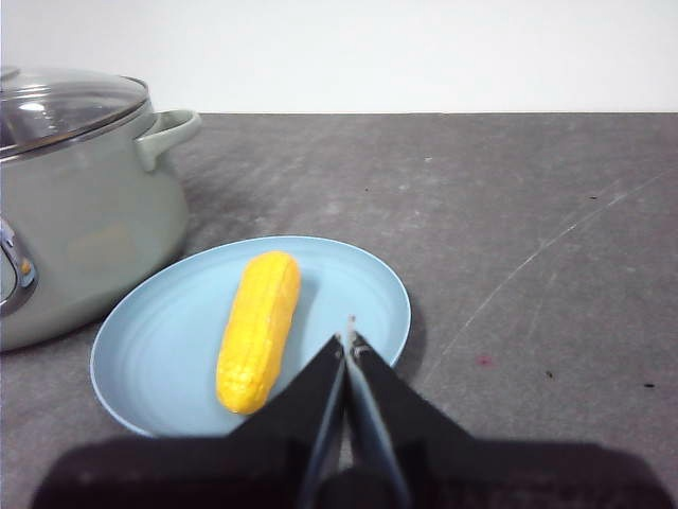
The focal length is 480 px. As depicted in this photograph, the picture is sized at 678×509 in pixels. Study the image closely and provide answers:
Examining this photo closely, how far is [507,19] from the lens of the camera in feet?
2.125

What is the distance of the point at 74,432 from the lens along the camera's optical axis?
271 millimetres

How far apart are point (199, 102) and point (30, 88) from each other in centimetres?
42.6

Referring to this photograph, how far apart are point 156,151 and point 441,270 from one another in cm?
23.0

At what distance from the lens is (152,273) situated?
1.184ft

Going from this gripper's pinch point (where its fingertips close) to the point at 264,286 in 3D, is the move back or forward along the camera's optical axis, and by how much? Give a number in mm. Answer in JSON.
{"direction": "forward", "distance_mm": 177}

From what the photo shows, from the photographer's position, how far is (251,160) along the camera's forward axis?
62.3 cm

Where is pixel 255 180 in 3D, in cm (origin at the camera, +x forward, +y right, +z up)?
(56.6, -10.9, 8.5)

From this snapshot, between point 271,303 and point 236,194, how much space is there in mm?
269

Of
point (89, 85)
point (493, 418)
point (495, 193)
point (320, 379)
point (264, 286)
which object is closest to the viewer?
point (320, 379)

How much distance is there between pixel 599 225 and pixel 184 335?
1.156ft

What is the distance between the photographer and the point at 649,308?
32.3cm

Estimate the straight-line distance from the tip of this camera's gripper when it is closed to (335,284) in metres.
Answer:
0.231

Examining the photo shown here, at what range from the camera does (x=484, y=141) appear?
0.615 m

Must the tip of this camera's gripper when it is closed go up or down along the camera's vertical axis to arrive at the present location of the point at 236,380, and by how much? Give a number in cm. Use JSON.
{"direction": "down", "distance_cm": 4.2}

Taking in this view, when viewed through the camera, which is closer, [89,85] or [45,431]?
[45,431]

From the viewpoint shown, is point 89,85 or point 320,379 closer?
point 320,379

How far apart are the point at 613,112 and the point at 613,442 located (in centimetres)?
57.4

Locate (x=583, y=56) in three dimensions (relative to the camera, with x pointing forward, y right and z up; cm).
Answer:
(64.8, 31.8, 26.5)

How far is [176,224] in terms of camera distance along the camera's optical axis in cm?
38.3

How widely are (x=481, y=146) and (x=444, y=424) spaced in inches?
22.16

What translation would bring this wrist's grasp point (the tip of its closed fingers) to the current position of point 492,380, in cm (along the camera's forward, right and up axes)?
(14.7, 8.5, -4.9)

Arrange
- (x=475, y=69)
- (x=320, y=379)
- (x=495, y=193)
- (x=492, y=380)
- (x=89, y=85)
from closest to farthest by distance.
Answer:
(x=320, y=379), (x=492, y=380), (x=89, y=85), (x=495, y=193), (x=475, y=69)

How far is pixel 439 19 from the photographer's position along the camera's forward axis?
2.197 ft

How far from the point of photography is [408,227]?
0.442 m

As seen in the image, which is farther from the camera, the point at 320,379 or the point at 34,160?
the point at 34,160

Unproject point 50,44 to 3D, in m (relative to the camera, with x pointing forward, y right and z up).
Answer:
(0.831, -0.517, 0.363)
